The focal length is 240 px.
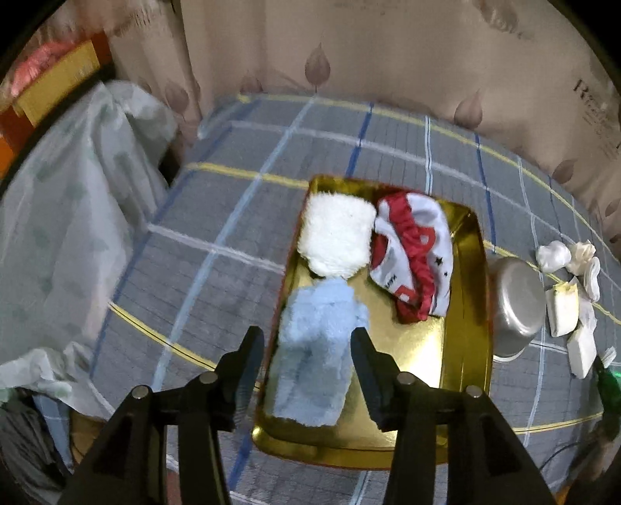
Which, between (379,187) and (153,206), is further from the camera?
(153,206)

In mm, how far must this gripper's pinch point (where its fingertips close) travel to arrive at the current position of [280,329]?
46

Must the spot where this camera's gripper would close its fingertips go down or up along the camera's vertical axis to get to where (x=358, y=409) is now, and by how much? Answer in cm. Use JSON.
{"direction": "down", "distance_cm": 8.3}

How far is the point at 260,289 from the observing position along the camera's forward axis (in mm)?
216

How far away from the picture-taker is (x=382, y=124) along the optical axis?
31.8cm

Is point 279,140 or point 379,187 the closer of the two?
point 379,187

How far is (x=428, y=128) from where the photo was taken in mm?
315

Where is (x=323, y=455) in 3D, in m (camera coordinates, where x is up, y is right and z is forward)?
(-0.135, 0.012, 0.133)

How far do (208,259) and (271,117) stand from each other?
0.260 m

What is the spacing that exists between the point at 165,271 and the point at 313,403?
195 millimetres

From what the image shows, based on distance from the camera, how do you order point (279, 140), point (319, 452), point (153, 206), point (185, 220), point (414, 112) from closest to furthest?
point (319, 452)
point (185, 220)
point (279, 140)
point (414, 112)
point (153, 206)

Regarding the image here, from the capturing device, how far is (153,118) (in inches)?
18.07

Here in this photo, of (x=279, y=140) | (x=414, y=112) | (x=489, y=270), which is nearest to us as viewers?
(x=489, y=270)

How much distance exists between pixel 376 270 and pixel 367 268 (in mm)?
16

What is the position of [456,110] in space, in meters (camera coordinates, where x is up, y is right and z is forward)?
(0.280, 0.267, 0.293)

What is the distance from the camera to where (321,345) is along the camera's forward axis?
6.29 inches

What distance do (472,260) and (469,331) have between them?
0.069 meters

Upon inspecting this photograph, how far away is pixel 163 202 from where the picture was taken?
265mm

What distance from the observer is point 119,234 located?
477mm

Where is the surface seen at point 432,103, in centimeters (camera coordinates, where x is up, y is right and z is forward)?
(29.0, 22.2, 30.6)

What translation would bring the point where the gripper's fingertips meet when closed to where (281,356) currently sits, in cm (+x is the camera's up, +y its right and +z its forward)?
(-2.9, -1.8, 3.3)

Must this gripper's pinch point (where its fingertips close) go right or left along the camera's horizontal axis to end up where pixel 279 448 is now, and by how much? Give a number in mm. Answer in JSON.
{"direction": "left", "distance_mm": 19}

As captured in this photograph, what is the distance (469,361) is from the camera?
0.528 ft

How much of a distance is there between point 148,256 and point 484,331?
0.346 meters

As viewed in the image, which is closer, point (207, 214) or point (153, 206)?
point (207, 214)

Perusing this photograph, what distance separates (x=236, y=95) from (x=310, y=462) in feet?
1.824

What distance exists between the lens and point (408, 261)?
0.192 m
